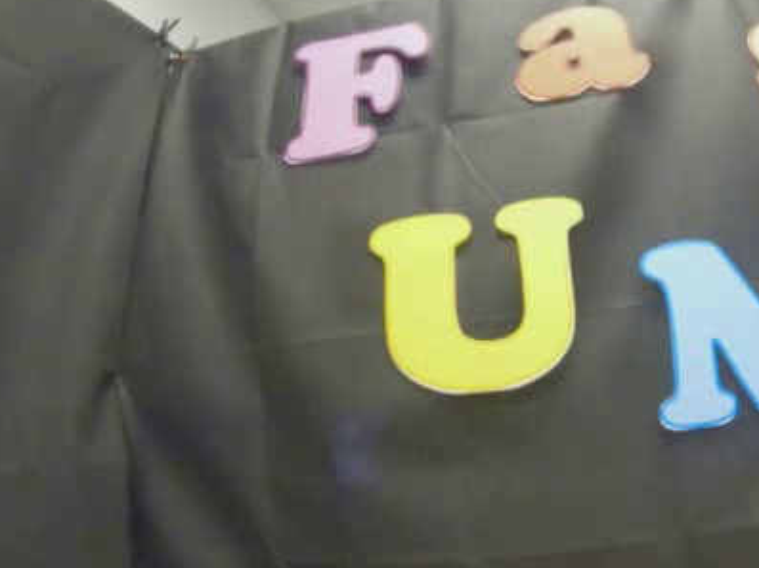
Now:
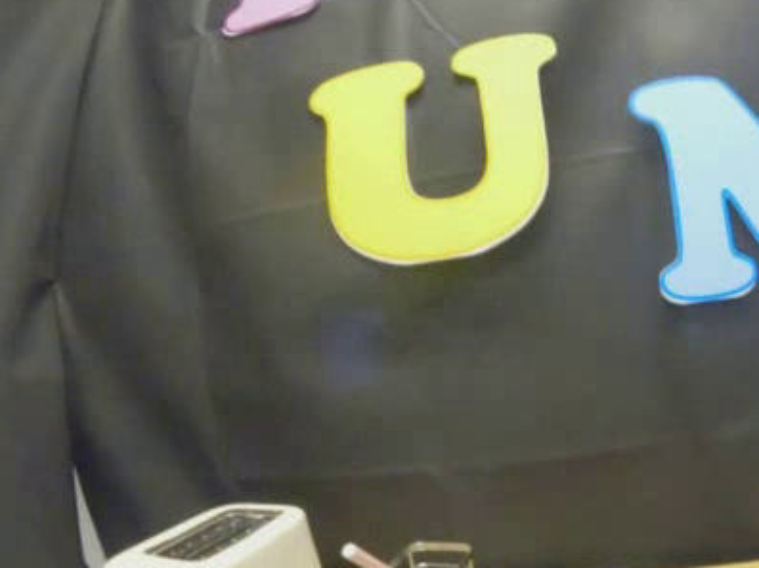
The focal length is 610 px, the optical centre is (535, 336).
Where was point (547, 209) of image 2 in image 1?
[572, 353]
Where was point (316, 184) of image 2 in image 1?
[375, 318]
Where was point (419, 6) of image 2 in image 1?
[465, 159]
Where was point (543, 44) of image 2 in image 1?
[572, 208]
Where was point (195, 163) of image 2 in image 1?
[262, 283]
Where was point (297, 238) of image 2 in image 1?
[355, 361]
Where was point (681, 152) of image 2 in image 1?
[680, 306]
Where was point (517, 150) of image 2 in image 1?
[549, 303]
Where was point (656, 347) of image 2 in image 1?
[655, 463]
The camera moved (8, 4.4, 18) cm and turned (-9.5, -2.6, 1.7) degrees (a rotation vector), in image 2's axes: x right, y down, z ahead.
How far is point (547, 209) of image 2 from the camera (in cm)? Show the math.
Same point in image 1: (572, 353)
Lens distortion: too large to triangulate
Depth by eye ≈ 73.6 cm
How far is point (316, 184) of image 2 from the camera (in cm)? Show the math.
Same point in image 1: (375, 318)
Lens distortion: too large to triangulate
Depth by eye ≈ 76.8 cm
